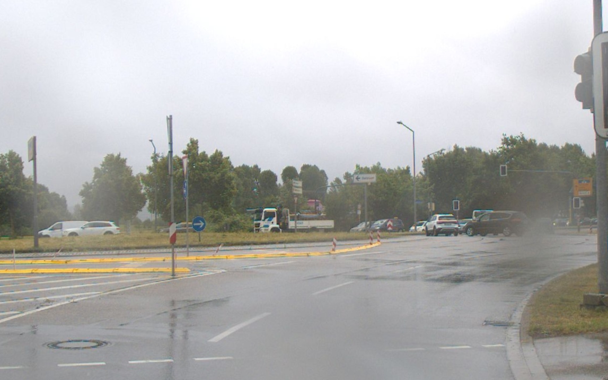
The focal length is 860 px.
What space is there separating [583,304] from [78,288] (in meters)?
9.95

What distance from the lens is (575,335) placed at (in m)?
10.6

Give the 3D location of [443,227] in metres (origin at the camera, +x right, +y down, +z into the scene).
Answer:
(10.30, 2.65, 62.99)

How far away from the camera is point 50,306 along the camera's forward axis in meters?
13.9

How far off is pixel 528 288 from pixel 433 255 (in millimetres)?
11464

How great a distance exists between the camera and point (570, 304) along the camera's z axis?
13.1 m

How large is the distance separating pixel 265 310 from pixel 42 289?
5.61 meters

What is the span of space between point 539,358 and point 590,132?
7.92ft

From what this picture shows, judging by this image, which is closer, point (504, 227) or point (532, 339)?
point (532, 339)

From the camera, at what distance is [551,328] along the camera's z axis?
10.9 metres

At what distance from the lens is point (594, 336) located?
10.8m

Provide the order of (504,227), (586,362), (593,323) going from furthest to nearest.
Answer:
(504,227) → (593,323) → (586,362)

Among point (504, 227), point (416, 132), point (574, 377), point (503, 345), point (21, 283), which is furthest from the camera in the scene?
point (504, 227)

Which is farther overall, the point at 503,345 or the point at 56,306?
the point at 56,306

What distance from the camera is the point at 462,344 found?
10.1 metres

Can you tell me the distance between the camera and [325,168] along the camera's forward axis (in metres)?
46.3

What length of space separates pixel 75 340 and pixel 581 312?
6.97 metres

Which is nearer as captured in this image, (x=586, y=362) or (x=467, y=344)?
(x=586, y=362)

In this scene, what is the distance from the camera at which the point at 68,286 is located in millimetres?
17812

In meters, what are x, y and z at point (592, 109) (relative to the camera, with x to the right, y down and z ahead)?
(2.89, -0.77, 8.56)

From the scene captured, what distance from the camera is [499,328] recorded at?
1178cm

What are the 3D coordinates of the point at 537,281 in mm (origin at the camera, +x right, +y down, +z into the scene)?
(4984, 1870, 18157)

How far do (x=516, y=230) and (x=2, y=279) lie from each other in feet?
138
